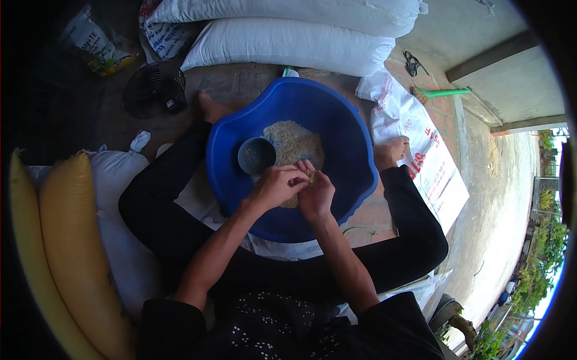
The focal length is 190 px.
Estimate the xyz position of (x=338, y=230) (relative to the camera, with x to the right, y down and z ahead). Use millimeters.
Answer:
(105, 107, 402)

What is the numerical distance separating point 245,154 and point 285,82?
10.78 inches

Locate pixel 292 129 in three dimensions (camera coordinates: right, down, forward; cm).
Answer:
(0.1, -19.2, 64.0)

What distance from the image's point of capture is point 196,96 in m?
0.576

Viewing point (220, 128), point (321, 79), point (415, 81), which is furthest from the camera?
point (415, 81)

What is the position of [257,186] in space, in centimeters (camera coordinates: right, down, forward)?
(-7.8, 0.6, 41.0)

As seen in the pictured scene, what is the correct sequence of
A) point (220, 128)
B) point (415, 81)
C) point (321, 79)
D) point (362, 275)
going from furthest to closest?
point (415, 81)
point (321, 79)
point (220, 128)
point (362, 275)

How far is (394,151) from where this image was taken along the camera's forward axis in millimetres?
606

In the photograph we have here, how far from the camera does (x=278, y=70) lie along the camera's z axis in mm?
666

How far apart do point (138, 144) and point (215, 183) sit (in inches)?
15.18

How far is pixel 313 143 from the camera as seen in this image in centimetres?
64.9

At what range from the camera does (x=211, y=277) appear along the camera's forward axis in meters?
0.326

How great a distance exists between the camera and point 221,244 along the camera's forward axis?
344mm

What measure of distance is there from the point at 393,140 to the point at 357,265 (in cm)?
52.8

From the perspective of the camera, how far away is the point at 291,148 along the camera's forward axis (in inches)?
25.35

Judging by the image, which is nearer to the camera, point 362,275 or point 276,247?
point 362,275

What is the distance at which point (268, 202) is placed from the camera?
40.1 centimetres

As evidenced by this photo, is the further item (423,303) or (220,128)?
(423,303)

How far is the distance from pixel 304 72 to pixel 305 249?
69.4 centimetres

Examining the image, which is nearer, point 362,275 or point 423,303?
point 362,275

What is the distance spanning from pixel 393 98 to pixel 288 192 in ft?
1.872

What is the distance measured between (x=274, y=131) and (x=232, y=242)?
0.415 m

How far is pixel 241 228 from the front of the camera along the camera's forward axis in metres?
0.371
